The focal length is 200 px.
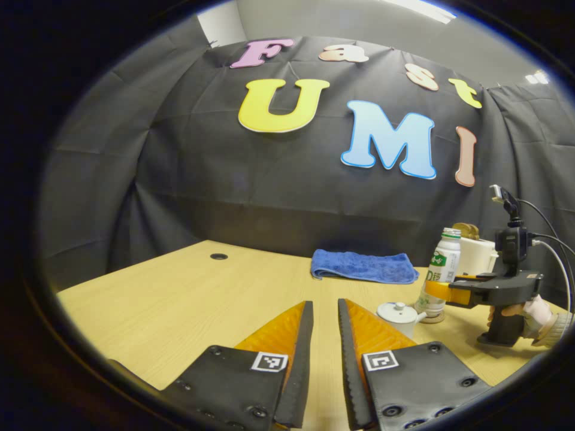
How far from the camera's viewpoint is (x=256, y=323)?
0.27m

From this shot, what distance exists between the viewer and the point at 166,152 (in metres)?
0.65

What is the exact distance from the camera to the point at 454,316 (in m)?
0.23

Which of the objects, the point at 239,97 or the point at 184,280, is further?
the point at 239,97

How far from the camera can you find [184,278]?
0.39 metres

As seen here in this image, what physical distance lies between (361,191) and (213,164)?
550 mm

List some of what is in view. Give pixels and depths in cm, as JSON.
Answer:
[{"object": "folded blue cloth", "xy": [363, 268], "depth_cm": 52.2}, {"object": "wooden table", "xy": [176, 299], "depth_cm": 29.6}, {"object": "small white teapot", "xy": [397, 315], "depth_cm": 18.8}]

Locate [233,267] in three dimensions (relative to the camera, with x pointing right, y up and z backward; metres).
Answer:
(-0.159, -0.167, -0.511)

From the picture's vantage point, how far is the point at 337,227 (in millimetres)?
638

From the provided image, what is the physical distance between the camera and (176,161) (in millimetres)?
653

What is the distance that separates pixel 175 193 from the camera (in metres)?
0.68

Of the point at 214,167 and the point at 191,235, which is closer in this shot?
the point at 214,167

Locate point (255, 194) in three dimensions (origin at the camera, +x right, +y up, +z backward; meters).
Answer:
(-0.115, 0.082, -0.662)

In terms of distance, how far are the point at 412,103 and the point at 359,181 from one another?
52.7 cm

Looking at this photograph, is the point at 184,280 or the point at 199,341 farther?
the point at 184,280

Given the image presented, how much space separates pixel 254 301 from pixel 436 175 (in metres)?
0.76

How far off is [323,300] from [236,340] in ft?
0.73

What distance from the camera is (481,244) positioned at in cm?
32.5
